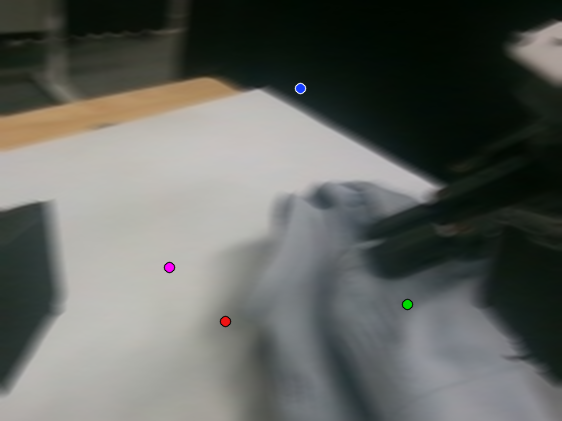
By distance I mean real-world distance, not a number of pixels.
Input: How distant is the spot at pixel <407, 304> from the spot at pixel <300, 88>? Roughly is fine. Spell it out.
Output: one hundred six centimetres
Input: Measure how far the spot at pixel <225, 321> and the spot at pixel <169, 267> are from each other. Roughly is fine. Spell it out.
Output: six centimetres
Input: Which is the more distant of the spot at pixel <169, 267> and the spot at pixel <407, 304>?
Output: the spot at pixel <169, 267>
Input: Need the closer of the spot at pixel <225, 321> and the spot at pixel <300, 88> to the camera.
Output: the spot at pixel <225, 321>
